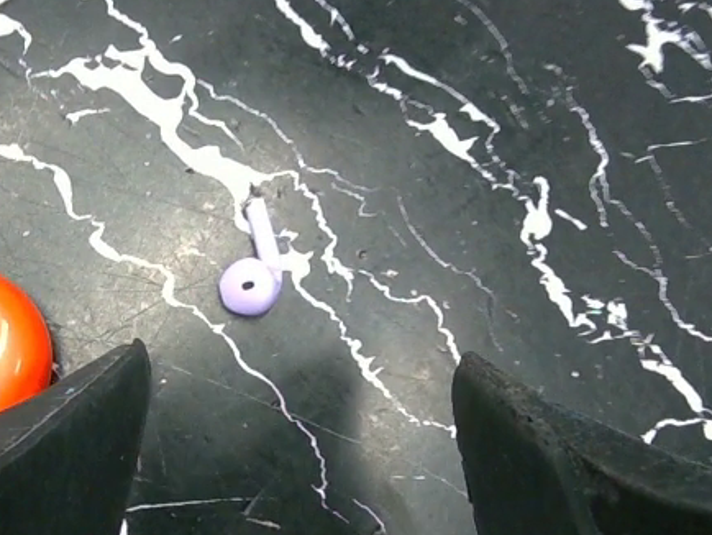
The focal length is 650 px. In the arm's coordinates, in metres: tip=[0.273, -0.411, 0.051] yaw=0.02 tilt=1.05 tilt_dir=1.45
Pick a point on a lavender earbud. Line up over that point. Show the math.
Lavender earbud: pixel (248, 286)
Where the gripper would land: (271, 368)
Offset right in the image ≈ -0.009 m
Offset up in the image ≈ 0.022 m
Image right, in the arm's axes = (cos(yaw), sin(yaw)) = (cos(0.02), sin(0.02)) = (1.000, 0.020)
Image up, in the arm's axes = (-sin(yaw), cos(yaw)) = (-0.020, 1.000)
Move = offset right · image right + offset up · image up = -0.009 · (1.000, 0.020) + 0.022 · (-0.020, 1.000) = (-0.009, 0.022) m
Goal = tip + move = (0.273, -0.411) + (-0.009, 0.022) = (0.264, -0.389) m
Distance to move = √((-0.009)² + 0.022²) = 0.024 m
Lined up before moving (within 0.02 m)? 0.024 ≥ 0.02, so no
